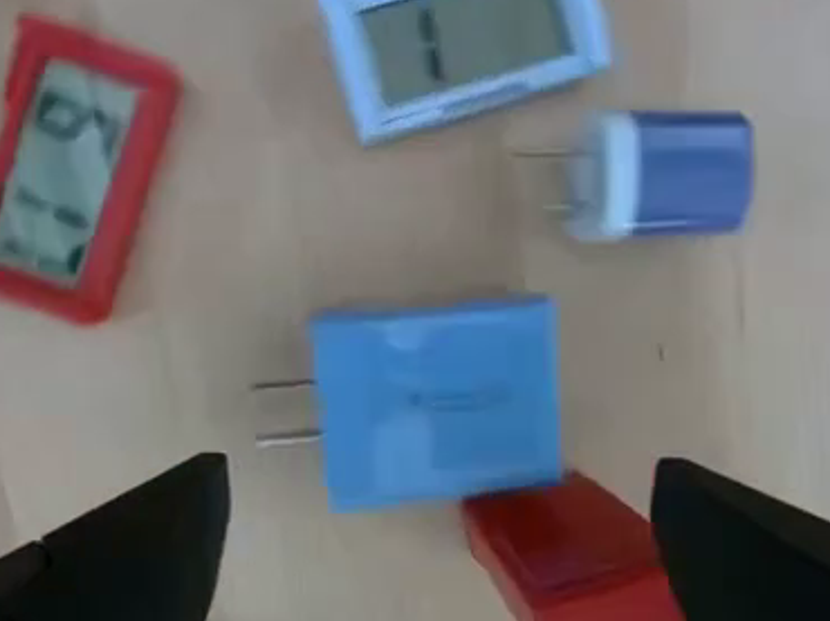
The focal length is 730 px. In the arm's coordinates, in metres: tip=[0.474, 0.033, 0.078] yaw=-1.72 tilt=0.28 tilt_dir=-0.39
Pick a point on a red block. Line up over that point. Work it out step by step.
Red block: at (575, 577)
Going straight down, the gripper lands at: (400, 429)
Error right in the picture ≈ 0.031 m
Error up in the picture ≈ -0.027 m
Picture right, in the arm's axes = (cos(yaw), sin(yaw)) = (cos(-1.72), sin(-1.72)) = (-0.149, -0.989)
Picture up, in the arm's axes = (-sin(yaw), cos(yaw)) = (0.989, -0.149)
Move = error right · picture right + error up · picture up = 0.031 · (-0.149, -0.989) + (-0.027) · (0.989, -0.149) = (-0.031, -0.027) m
Target = tip + move = (0.474, 0.033) + (-0.031, -0.027) = (0.443, 0.006) m
Distance to move = √((-0.031)² + (-0.027)²) = 0.041 m
Lined up before the move (within 0.02 m)? 0.041 ≥ 0.02, so no
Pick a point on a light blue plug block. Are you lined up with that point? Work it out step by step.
Light blue plug block: at (429, 397)
Going straight down, the gripper lands at: (400, 429)
Error right in the picture ≈ 0.006 m
Error up in the picture ≈ 0.007 m
Picture right, in the arm's axes = (cos(yaw), sin(yaw)) = (cos(-1.72), sin(-1.72)) = (-0.149, -0.989)
Picture up, in the arm's axes = (-sin(yaw), cos(yaw)) = (0.989, -0.149)
Move = error right · picture right + error up · picture up = 0.006 · (-0.149, -0.989) + 0.007 · (0.989, -0.149) = (0.006, -0.007) m
Target = tip + move = (0.474, 0.033) + (0.006, -0.007) = (0.480, 0.026) m
Distance to move = √(0.006² + (-0.007)²) = 0.009 m
Lined up (within 0.02 m)? 0.009 < 0.02, so yes
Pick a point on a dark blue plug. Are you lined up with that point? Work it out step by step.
Dark blue plug: at (667, 173)
Going straight down, the gripper lands at: (400, 429)
Error right in the picture ≈ 0.058 m
Error up in the picture ≈ 0.055 m
Picture right, in the arm's axes = (cos(yaw), sin(yaw)) = (cos(-1.72), sin(-1.72)) = (-0.149, -0.989)
Picture up, in the arm's axes = (-sin(yaw), cos(yaw)) = (0.989, -0.149)
Move = error right · picture right + error up · picture up = 0.058 · (-0.149, -0.989) + 0.055 · (0.989, -0.149) = (0.046, -0.066) m
Target = tip + move = (0.474, 0.033) + (0.046, -0.066) = (0.520, -0.033) m
Distance to move = √(0.046² + (-0.066)²) = 0.080 m
Lined up (within 0.02 m)? 0.080 ≥ 0.02, so no
